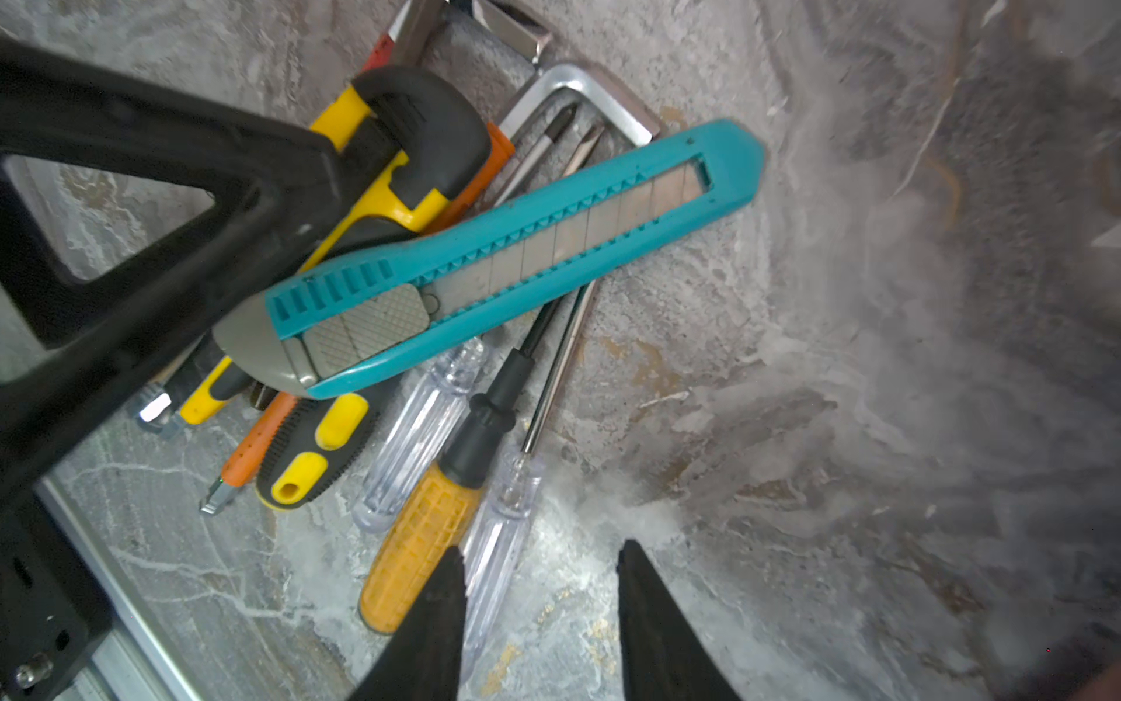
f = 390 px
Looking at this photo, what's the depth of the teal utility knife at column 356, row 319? I'd say 4.3 in.
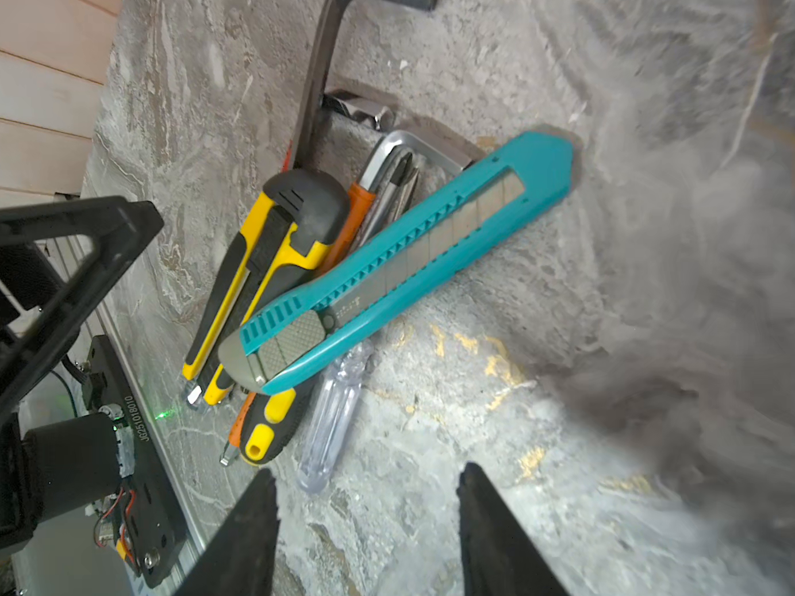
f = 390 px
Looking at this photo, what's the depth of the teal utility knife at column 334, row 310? I'd say 6.1 in.
